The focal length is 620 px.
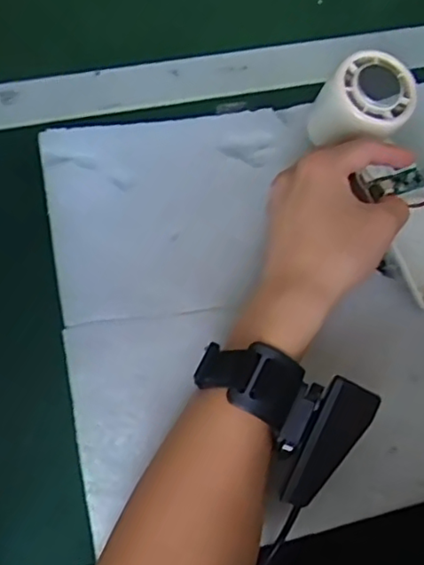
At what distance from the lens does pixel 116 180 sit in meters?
0.411

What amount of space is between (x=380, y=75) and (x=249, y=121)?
0.303ft

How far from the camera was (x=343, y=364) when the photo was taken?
14.56 inches

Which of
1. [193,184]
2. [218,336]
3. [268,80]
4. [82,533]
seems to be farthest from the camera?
[268,80]

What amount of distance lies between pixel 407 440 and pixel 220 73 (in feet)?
0.961

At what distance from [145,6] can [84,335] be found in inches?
27.11

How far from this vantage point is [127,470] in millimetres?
344

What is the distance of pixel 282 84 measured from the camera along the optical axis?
0.473 m

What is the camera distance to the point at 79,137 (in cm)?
41.6

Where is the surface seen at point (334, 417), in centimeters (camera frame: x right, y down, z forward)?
(6.4, 7.1, 32.5)

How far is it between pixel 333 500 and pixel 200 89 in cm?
30.1

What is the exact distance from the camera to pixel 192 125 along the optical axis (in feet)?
1.437

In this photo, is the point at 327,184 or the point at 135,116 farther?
the point at 135,116

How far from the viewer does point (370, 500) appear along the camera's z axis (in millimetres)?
347

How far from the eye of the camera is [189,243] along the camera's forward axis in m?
0.406

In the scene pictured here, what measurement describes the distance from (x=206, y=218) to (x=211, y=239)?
0.050 ft

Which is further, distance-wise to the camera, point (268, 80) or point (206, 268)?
point (268, 80)

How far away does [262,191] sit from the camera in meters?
0.425

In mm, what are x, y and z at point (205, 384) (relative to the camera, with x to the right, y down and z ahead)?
(-4, 54, 323)

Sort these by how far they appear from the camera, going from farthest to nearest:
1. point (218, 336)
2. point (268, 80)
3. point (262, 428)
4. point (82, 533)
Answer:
point (268, 80)
point (218, 336)
point (82, 533)
point (262, 428)

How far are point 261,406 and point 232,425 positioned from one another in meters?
0.017

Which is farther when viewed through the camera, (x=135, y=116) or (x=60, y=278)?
(x=135, y=116)

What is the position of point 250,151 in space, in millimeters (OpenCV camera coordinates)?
(27, -92, 435)
